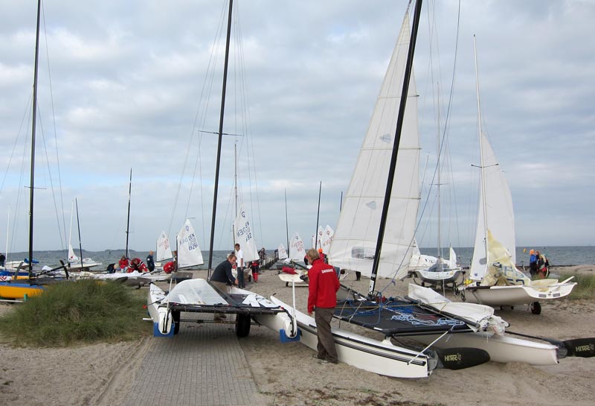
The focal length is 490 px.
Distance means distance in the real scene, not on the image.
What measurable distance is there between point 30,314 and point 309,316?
16.5 ft

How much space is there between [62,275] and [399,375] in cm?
1593

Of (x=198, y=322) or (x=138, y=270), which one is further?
(x=138, y=270)

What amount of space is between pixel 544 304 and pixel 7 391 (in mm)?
13979

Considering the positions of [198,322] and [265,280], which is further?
[265,280]

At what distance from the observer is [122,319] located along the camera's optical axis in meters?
9.18

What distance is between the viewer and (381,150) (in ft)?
36.8

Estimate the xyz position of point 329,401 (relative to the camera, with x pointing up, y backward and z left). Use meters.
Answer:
(-2.22, -5.45, -0.36)

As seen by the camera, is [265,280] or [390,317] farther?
[265,280]

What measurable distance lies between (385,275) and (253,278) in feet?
40.9

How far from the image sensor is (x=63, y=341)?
8.17 metres

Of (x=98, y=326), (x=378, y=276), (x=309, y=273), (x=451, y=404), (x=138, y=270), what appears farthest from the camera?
(x=138, y=270)

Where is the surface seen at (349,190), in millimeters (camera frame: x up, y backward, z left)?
(296, -11398, -1211)

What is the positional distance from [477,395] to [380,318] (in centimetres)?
216

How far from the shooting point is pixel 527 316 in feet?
41.7

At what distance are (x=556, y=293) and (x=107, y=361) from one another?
9.32 metres

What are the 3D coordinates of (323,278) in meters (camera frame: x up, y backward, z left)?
(-1.12, -7.27, -0.39)

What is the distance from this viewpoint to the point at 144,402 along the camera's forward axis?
5.23 meters

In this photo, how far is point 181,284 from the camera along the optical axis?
904cm

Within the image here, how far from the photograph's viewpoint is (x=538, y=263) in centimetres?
2281

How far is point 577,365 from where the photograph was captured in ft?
27.5

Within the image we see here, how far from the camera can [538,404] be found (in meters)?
6.12

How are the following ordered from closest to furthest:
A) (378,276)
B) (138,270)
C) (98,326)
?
(98,326)
(378,276)
(138,270)
